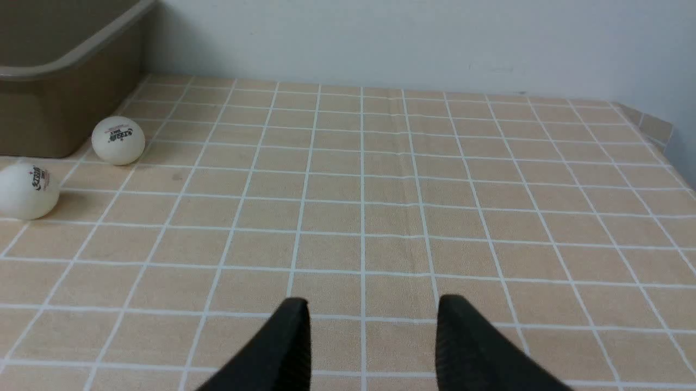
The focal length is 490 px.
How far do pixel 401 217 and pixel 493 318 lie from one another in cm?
11.0

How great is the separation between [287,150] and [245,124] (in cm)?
6.4

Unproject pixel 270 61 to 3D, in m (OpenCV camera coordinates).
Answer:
(-0.100, -0.163, 0.561)

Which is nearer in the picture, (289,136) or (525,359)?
(525,359)

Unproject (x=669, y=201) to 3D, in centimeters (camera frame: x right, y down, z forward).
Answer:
(26.6, -0.3, 42.5)

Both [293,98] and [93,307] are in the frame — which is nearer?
[93,307]

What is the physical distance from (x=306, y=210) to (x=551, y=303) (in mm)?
187

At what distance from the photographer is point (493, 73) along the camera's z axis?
22.35 inches

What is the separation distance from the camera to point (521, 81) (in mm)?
574

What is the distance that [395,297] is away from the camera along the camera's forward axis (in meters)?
0.318

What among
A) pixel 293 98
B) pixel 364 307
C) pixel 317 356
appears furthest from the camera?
pixel 293 98

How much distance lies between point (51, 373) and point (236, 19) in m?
0.397

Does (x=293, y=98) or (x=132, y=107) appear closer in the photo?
(x=132, y=107)

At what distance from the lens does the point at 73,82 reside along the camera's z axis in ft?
1.263

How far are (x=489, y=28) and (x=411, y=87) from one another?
10.5cm

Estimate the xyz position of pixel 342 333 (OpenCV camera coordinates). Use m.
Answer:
(-0.010, 0.077, 0.293)

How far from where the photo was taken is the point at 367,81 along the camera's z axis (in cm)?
57.5

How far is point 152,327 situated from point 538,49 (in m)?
0.479

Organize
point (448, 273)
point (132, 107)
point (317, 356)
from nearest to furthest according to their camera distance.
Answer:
point (317, 356) → point (448, 273) → point (132, 107)

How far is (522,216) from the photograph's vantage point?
396 mm

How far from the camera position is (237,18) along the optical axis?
0.532 metres

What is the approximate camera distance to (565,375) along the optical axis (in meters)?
0.280

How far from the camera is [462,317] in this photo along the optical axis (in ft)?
0.331
